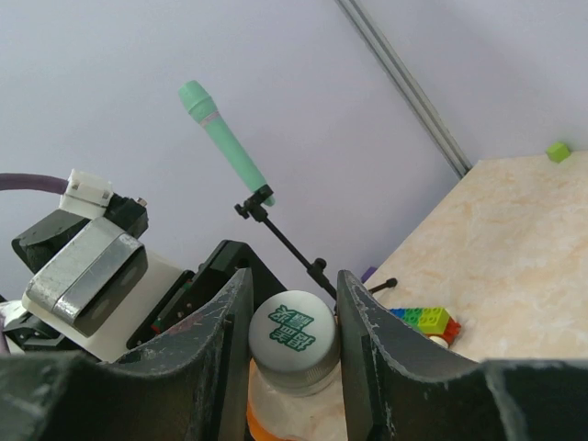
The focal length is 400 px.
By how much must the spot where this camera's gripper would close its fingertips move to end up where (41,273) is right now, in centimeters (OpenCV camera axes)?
(-10.0, -0.1, 0.8)

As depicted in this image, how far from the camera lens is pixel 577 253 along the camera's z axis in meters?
0.509

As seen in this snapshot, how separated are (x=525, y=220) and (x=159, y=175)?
64.4 centimetres

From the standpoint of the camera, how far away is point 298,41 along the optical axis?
0.816 metres

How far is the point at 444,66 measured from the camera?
781 mm

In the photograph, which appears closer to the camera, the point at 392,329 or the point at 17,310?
the point at 392,329

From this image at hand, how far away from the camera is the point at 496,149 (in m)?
0.835

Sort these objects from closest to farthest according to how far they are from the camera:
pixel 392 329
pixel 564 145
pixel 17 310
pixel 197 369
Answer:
pixel 197 369 → pixel 392 329 → pixel 17 310 → pixel 564 145

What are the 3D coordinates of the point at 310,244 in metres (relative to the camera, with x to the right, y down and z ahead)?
(0.036, 0.052, 0.852)

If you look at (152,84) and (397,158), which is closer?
(152,84)

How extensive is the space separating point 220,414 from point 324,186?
784 mm

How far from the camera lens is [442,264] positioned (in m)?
0.695

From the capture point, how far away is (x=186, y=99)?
2.059 feet

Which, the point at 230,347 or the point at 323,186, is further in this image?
the point at 323,186

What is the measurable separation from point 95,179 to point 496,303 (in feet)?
1.745

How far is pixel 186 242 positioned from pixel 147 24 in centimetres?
40.5

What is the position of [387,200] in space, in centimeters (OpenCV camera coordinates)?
(21.4, -4.5, 90.3)

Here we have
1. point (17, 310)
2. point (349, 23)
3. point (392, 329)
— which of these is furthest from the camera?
point (349, 23)

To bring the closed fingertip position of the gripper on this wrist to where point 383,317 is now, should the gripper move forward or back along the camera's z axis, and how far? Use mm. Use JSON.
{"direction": "back", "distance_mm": 50}

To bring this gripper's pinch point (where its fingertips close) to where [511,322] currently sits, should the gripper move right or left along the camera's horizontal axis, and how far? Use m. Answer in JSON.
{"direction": "right", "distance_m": 0.280}

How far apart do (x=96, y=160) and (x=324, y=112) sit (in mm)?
453

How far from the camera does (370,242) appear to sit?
896mm

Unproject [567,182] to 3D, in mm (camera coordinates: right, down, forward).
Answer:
(450, -63, 631)

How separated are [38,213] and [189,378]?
30.09 inches

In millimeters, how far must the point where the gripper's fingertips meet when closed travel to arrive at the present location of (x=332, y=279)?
735

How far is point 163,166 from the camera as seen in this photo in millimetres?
752

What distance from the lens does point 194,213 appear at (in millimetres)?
774
